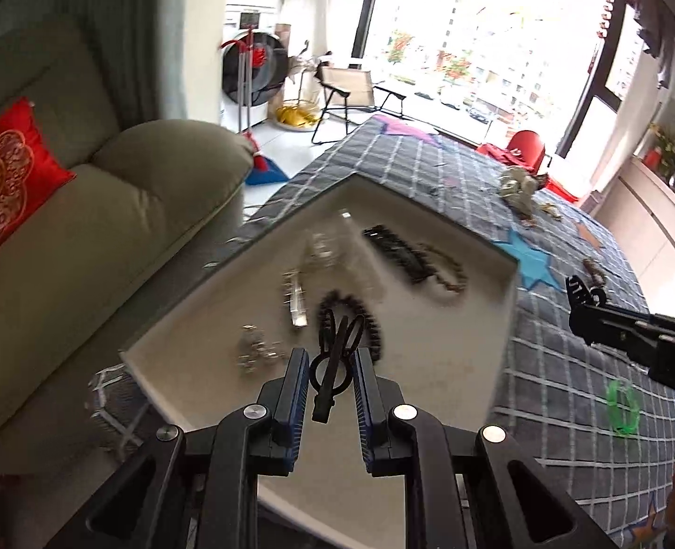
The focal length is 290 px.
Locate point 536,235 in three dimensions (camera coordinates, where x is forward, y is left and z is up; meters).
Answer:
(0.389, -0.324, 0.066)

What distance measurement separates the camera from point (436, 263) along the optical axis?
0.278 metres

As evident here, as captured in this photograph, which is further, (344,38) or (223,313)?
(344,38)

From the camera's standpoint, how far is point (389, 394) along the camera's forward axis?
8.6 cm

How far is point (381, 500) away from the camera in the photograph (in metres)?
0.133

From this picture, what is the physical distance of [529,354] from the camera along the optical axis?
0.228m

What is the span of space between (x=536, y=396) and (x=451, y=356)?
0.324 feet

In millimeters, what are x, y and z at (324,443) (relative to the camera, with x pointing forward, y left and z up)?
(155, 8, -102)

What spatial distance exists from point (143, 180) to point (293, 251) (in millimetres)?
401

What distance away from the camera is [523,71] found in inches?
55.46

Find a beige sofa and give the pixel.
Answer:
(70, 243)

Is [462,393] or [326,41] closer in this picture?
[462,393]

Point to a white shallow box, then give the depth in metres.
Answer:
(502, 299), 0.263 metres

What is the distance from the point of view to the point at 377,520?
0.124 m

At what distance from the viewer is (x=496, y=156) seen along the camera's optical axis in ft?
4.839

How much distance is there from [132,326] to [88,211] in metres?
0.227

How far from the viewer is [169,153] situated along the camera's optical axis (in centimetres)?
46.5

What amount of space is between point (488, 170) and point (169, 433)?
65.8 centimetres

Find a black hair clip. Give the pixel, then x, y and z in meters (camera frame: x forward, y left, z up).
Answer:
(335,360), at (0.126, 0.001, -0.039)
